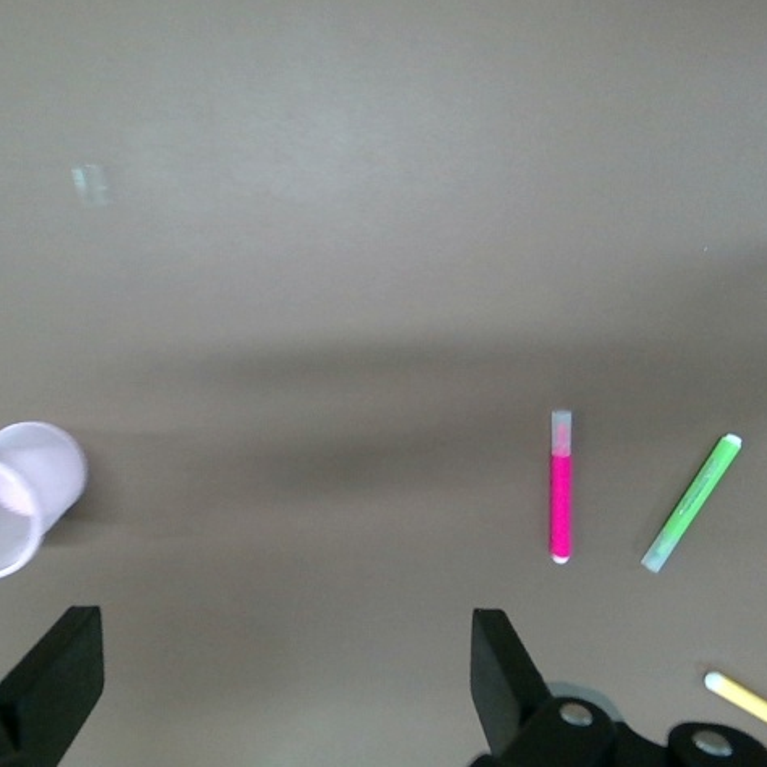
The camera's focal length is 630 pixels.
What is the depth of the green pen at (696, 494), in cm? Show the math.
Actual size ≈ 13.5 cm
Opposite edges: (647, 570), (736, 434)
Size in pixels = sqrt((736 - 647)^2 + (570 - 434)^2) = 163 px
Depth = focal length * actual size / size in pixels = 630 * 13.5 / 163 = 52.2 cm
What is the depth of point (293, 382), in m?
0.497
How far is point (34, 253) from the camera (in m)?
0.470
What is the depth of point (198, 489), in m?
0.516
